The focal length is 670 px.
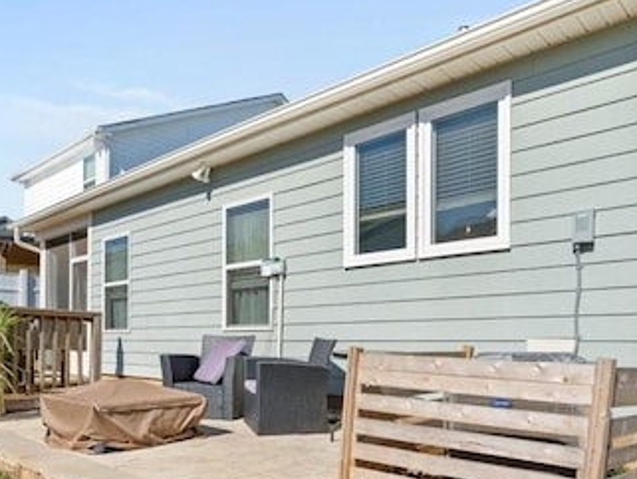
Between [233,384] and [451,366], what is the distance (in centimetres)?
334

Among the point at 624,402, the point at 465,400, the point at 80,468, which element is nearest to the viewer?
the point at 624,402

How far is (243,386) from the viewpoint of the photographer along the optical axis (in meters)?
6.15

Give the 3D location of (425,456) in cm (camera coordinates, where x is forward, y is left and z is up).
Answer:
(323, -52, -105)

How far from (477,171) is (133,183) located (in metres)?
5.23

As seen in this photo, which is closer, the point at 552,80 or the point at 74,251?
the point at 552,80

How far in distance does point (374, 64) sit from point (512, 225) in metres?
1.75

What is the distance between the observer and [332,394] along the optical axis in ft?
19.6

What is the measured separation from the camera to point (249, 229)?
7.35 m

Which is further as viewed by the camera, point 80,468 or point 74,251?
point 74,251

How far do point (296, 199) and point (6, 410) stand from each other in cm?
344

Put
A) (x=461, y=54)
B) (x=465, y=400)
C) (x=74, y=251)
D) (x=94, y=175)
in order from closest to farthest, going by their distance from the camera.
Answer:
(x=465, y=400), (x=461, y=54), (x=74, y=251), (x=94, y=175)

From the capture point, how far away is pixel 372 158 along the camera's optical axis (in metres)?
5.91

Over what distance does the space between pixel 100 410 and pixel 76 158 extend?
42.4ft

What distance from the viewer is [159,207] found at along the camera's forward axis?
881 centimetres

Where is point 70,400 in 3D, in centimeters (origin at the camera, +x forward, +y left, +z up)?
(469, 172, -112)

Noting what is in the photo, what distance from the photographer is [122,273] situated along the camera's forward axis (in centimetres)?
959

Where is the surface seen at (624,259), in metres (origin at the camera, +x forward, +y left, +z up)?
(4.06, -1.87, -0.12)

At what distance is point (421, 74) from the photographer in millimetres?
5143

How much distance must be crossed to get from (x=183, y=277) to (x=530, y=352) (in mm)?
4963

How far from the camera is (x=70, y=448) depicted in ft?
15.3

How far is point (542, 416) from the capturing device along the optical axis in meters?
2.84
